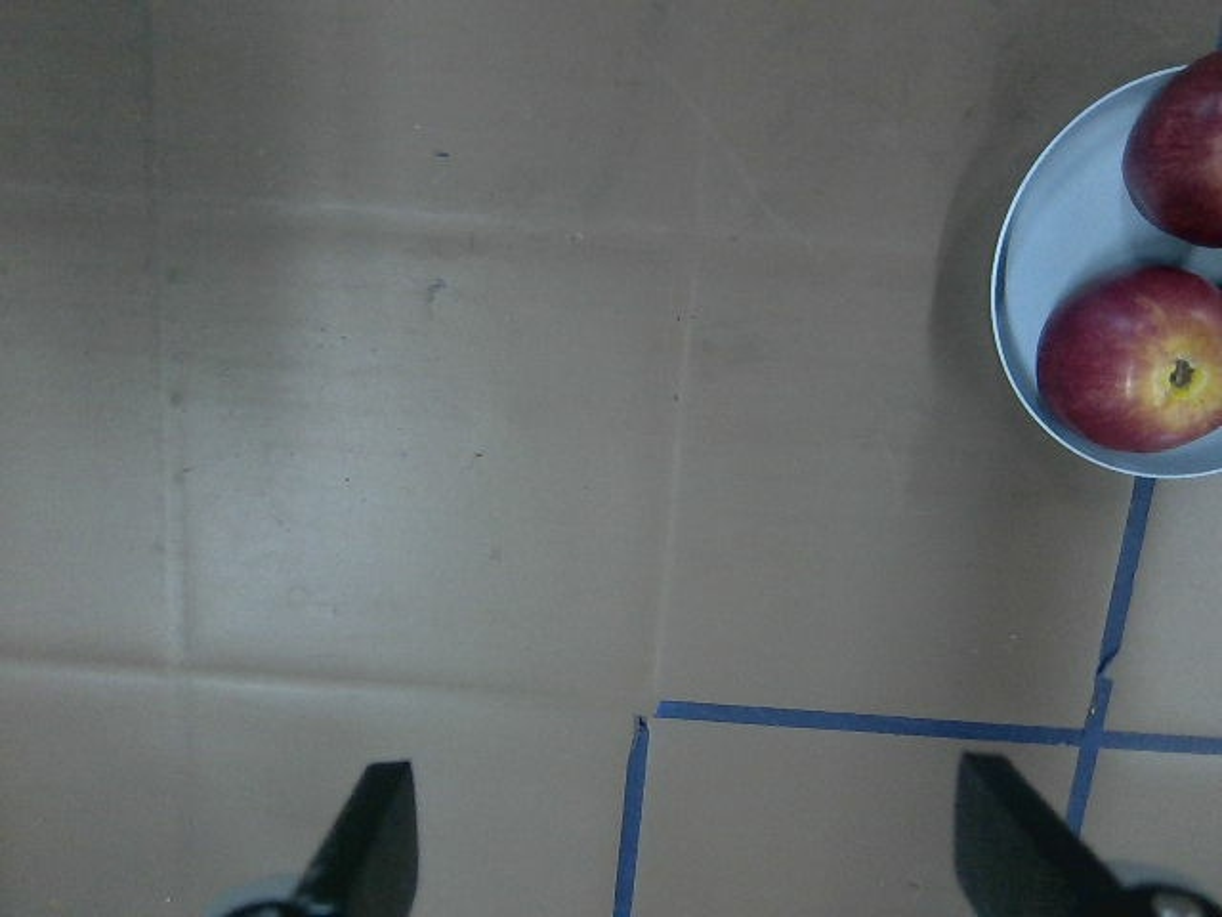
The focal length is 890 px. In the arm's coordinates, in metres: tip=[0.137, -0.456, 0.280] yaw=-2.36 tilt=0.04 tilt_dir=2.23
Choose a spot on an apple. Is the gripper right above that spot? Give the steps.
Apple: at (1131, 348)
Where the gripper would land: (646, 496)
Offset right in the picture ≈ 0.195 m
Offset up in the picture ≈ 0.069 m
Picture right, in the arm's axes = (cos(yaw), sin(yaw)) = (cos(-2.36), sin(-2.36)) = (-0.710, -0.704)
Picture up, in the arm's axes = (-sin(yaw), cos(yaw)) = (0.704, -0.710)
Move = offset right * picture right + offset up * picture up = 0.195 * (-0.710, -0.704) + 0.069 * (0.704, -0.710) = (-0.090, -0.186) m
New position = tip + move = (0.137, -0.456) + (-0.090, -0.186) = (0.047, -0.642) m
Distance to move = sqrt((-0.090)^2 + (-0.186)^2) = 0.207 m
Lined up (within 0.02 m)? 0.207 >= 0.02, so no
